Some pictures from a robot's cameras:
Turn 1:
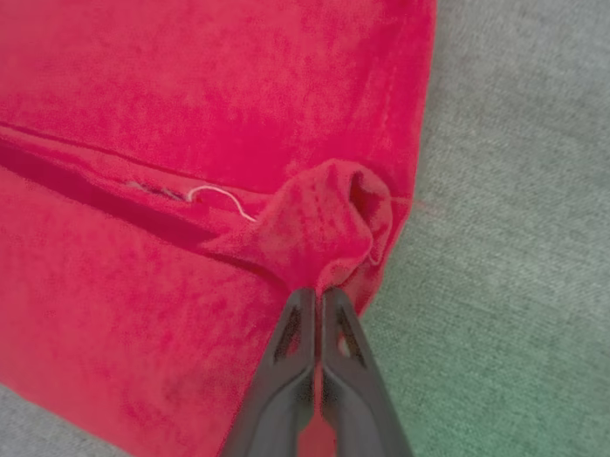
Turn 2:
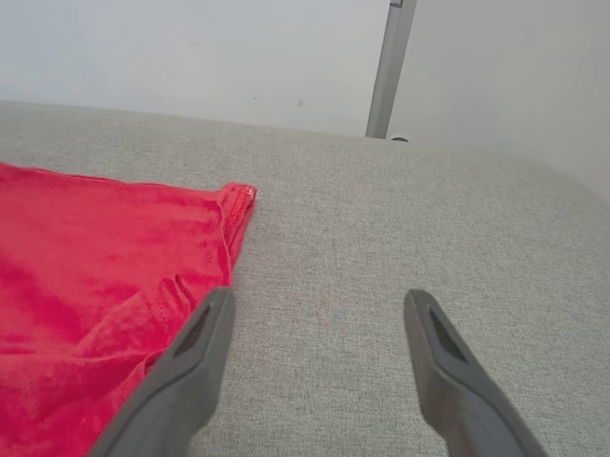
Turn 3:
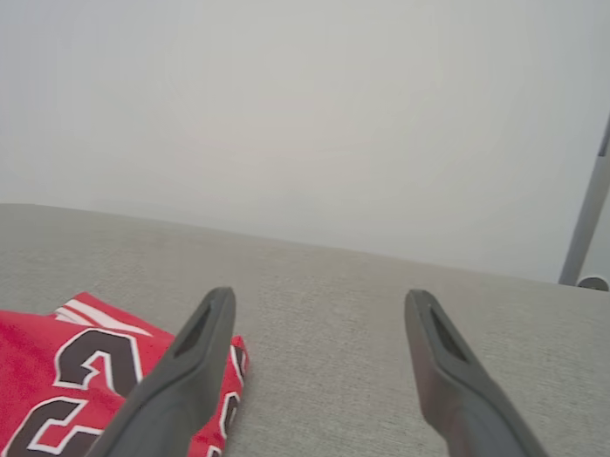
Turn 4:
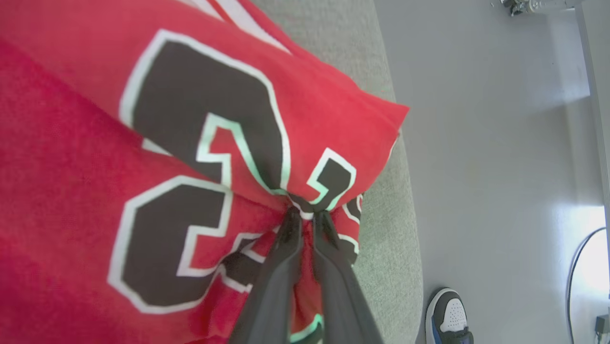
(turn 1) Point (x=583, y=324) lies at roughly 0.111 m from the camera.
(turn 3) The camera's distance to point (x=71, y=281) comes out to 0.397 m.
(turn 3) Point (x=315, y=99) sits 0.593 m from the camera.
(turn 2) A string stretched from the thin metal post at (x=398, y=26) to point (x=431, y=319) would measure 0.576 m.
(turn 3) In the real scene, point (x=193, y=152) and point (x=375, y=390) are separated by 0.496 m, point to point.
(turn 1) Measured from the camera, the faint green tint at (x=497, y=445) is 0.110 m away.
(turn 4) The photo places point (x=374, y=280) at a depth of 0.161 m.
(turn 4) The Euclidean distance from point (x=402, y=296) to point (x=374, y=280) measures 0.031 m.
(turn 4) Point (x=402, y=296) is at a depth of 0.172 m.
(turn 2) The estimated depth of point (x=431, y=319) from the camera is 0.095 m.
